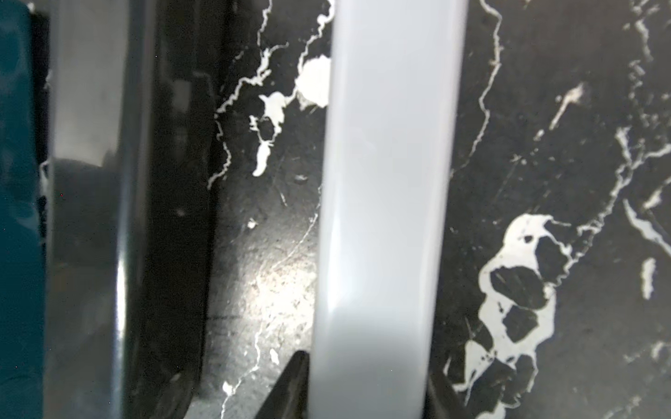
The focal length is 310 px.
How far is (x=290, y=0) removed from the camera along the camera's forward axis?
97mm

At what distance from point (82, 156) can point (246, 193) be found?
0.136 ft

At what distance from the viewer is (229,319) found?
11.2cm

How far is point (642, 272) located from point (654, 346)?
0.020m

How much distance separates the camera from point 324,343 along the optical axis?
2.74 inches

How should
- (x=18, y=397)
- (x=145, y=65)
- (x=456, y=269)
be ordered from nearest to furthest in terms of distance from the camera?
(x=145, y=65), (x=456, y=269), (x=18, y=397)

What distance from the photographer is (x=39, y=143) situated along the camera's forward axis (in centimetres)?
12.1

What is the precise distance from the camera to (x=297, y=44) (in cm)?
9.8

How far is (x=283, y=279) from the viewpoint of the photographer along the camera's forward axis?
107 mm

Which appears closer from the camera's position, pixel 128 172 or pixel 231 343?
pixel 128 172

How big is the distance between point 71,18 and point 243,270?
0.245ft

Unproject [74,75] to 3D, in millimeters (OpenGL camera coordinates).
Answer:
(-59, 29, -75)

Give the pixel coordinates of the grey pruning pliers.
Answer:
(394, 147)

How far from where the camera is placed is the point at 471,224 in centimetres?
9.2

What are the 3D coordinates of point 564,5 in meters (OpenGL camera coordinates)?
(0.066, 0.055, -0.080)

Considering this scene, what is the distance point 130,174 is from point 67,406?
0.193ft

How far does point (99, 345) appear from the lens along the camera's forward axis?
0.085 m

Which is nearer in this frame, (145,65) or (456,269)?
(145,65)
